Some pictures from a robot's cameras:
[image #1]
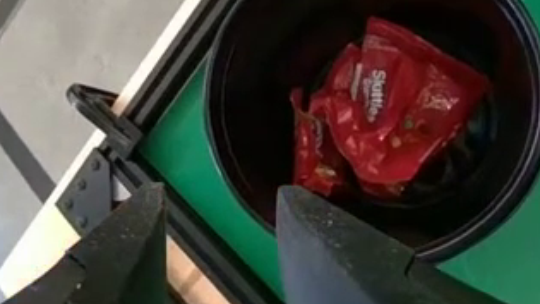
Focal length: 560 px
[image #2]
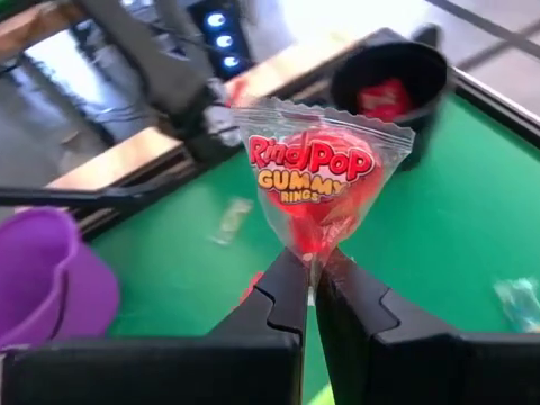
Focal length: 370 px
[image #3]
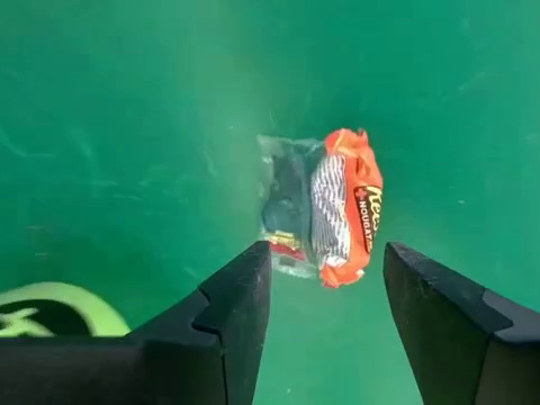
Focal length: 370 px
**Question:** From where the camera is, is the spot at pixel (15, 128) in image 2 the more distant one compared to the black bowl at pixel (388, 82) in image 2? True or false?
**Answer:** True.

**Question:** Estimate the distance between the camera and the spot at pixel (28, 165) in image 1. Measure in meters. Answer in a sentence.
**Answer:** The spot at pixel (28, 165) in image 1 is at a depth of 1.52 m.

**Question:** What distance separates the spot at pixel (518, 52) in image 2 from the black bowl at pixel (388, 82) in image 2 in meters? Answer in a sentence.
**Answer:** Between the spot at pixel (518, 52) in image 2 and the black bowl at pixel (388, 82) in image 2, the distance is 1.61 m.

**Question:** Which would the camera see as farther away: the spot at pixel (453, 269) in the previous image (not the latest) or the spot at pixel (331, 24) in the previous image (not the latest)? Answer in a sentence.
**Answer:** Of the pair the spot at pixel (453, 269) in the previous image (not the latest) and the spot at pixel (331, 24) in the previous image (not the latest), the one farther out is the spot at pixel (331, 24) in the previous image (not the latest).

